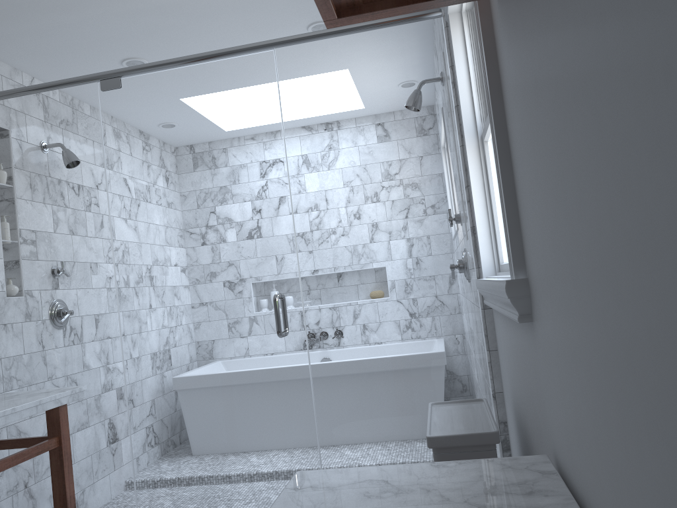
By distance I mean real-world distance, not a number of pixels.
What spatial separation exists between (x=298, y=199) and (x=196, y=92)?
1702mm

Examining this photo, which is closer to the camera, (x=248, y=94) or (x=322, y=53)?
(x=322, y=53)

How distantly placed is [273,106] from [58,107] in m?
2.49

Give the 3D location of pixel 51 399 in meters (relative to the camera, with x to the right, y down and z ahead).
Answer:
(-1.10, 0.56, 2.25)

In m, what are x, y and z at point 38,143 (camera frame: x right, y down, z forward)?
(-3.22, -1.18, 6.27)

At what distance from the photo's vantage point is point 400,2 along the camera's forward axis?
1.19 meters

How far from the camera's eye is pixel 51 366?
16.8 feet

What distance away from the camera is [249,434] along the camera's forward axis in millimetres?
5299

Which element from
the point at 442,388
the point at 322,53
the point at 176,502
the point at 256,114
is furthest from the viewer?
the point at 256,114

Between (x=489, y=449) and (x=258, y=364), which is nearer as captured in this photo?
(x=489, y=449)

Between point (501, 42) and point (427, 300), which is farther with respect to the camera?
point (427, 300)

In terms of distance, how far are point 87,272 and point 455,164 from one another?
12.3 ft

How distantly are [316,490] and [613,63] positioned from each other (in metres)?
0.94

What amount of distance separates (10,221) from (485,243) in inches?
205

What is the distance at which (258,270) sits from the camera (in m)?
6.65

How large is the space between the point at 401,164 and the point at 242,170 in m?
1.97

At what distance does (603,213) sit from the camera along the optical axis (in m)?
0.65

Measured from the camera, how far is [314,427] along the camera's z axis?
5258 mm

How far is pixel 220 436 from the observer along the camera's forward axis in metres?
5.35

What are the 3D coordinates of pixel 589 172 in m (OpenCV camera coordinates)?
(0.29, -0.10, 0.69)

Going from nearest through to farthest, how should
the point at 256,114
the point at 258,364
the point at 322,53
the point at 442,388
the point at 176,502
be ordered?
the point at 176,502, the point at 442,388, the point at 258,364, the point at 322,53, the point at 256,114

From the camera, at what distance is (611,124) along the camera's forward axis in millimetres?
586

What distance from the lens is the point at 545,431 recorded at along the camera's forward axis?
51.1 inches
